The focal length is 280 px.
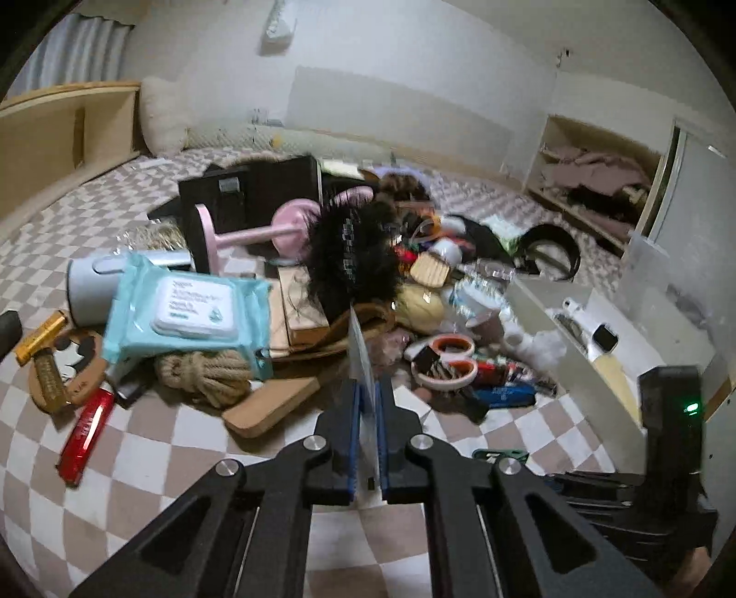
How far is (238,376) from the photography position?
0.171 m

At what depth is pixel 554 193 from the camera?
1223 mm

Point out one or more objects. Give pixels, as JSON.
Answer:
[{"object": "red lighter", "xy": [85, 428]}]

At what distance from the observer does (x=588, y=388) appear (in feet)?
0.731

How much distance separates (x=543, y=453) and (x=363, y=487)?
15.8 cm

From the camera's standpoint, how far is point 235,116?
887mm

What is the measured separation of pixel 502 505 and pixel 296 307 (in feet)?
0.701

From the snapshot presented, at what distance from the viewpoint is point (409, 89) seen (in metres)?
0.963

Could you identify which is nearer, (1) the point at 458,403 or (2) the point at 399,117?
(1) the point at 458,403

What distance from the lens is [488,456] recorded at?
181 mm

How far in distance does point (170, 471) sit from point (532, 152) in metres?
1.912

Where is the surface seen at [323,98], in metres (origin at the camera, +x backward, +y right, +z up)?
(-0.933, -0.176, 0.922)

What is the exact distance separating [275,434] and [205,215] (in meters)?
0.199

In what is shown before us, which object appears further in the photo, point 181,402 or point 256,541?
point 181,402

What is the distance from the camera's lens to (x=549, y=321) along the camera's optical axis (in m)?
0.280

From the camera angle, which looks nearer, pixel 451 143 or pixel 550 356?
pixel 550 356

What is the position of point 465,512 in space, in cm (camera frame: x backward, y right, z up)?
(-5.0, 2.3, -4.4)

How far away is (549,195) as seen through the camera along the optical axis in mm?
1258
